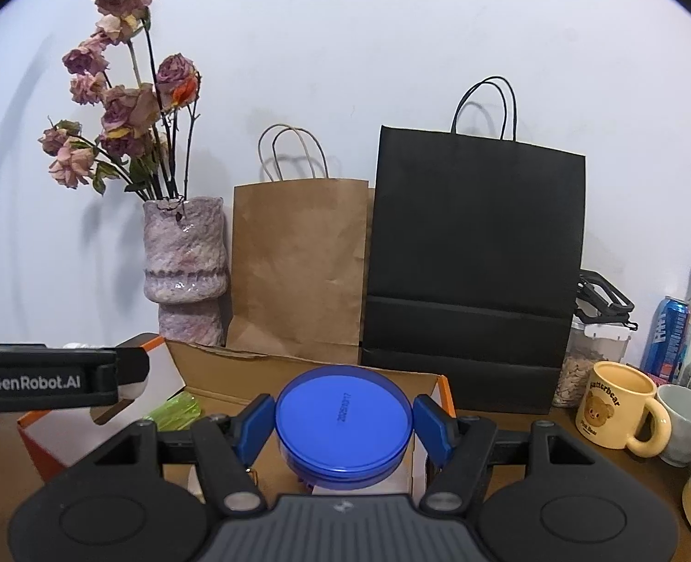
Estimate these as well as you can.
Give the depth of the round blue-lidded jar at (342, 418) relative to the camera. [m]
0.14 metres
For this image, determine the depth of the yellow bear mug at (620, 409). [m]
0.27 metres
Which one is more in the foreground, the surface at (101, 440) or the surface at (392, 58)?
the surface at (101, 440)
